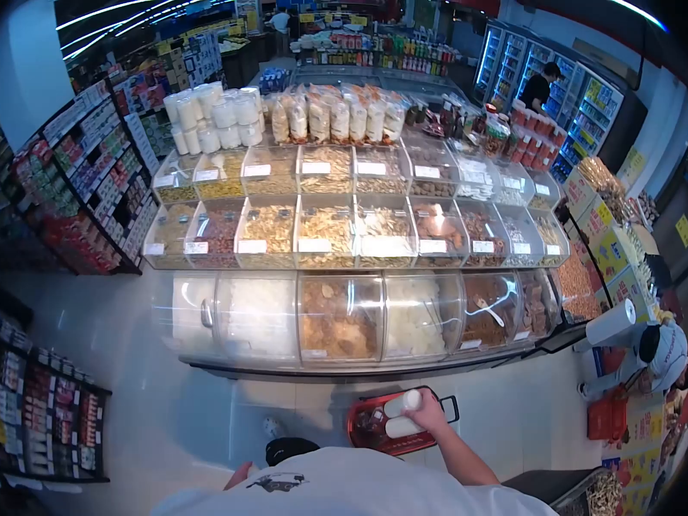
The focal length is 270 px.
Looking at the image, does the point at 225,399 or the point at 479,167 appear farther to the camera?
the point at 225,399

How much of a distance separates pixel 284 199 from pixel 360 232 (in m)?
0.31

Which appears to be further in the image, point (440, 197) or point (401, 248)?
point (440, 197)

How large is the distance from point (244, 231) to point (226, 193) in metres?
0.17

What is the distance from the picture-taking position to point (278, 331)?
38.62 inches

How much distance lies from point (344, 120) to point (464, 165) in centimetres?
51.2

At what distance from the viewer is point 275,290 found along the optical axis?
1019 millimetres

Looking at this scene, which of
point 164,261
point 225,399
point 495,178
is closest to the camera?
point 164,261

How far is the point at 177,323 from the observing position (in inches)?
37.41

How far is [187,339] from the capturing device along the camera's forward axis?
0.91 metres

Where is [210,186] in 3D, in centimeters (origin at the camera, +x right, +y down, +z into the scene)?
(-48.2, -26.5, 85.2)

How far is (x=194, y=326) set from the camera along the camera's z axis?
95.0 centimetres

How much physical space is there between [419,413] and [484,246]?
591mm

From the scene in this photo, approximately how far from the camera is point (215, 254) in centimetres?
81.5

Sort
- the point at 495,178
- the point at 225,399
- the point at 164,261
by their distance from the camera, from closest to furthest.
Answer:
1. the point at 164,261
2. the point at 495,178
3. the point at 225,399

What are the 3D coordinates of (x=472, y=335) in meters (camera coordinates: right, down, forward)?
(0.551, 0.326, 0.999)

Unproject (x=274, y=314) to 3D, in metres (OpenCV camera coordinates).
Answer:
(-0.270, 0.218, 0.986)

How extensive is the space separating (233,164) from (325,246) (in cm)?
49.3

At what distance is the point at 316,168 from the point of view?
33.72 inches

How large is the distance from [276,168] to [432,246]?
2.115 feet

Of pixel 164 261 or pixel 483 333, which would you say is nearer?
pixel 164 261

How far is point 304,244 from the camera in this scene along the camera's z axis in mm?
814

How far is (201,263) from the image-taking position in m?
0.83
